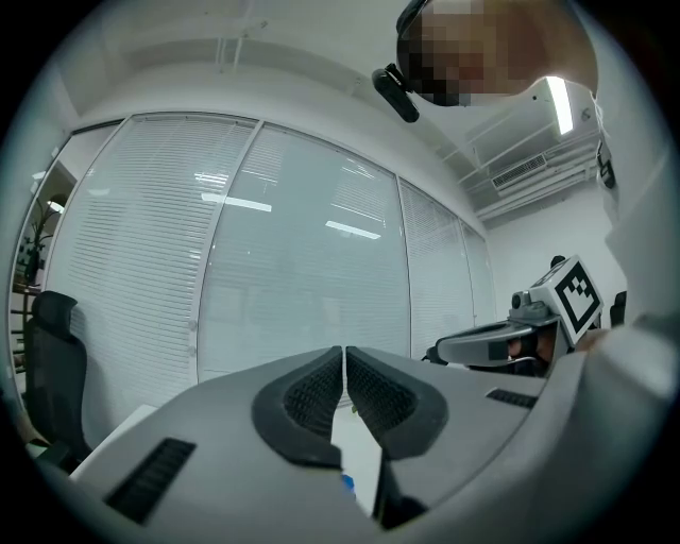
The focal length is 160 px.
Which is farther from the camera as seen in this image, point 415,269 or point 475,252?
point 475,252

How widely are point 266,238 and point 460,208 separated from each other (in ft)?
7.758

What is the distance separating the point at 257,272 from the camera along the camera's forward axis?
602 millimetres

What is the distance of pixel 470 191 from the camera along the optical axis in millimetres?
2242

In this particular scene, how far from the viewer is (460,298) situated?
126.9cm

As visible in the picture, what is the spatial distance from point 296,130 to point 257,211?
70.3 cm

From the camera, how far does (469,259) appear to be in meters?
1.552

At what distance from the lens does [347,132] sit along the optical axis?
107.4 centimetres

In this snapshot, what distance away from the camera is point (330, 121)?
102.1 centimetres

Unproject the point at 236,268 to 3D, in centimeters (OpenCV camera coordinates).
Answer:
(-41.7, -0.4, 56.6)

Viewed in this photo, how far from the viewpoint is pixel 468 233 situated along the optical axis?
1.741m

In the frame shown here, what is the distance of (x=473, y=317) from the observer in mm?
1352

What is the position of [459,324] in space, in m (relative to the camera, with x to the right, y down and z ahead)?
(1.039, 0.489, 1.181)

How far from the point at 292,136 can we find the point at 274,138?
5.04 inches

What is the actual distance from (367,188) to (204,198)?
93.1 centimetres

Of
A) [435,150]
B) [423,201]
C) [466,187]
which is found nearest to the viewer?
[423,201]

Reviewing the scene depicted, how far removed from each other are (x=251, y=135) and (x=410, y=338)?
1.546 m

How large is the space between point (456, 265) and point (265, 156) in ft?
5.746

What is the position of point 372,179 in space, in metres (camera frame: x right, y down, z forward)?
(0.222, -0.654, 1.054)

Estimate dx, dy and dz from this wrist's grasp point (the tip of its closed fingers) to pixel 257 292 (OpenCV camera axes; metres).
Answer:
(-0.340, 0.039, 0.476)

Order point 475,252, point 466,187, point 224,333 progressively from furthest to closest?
point 466,187 → point 475,252 → point 224,333

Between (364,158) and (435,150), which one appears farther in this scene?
(435,150)

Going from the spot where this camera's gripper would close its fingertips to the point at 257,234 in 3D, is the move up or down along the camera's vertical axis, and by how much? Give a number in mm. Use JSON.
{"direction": "up", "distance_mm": 204}

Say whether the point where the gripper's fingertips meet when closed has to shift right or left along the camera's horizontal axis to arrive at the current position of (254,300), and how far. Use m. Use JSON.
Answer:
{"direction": "left", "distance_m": 0.349}

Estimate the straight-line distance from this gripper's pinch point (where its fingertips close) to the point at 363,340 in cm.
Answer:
71.0

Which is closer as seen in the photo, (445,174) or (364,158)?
(364,158)

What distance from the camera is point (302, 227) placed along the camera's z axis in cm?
73.5
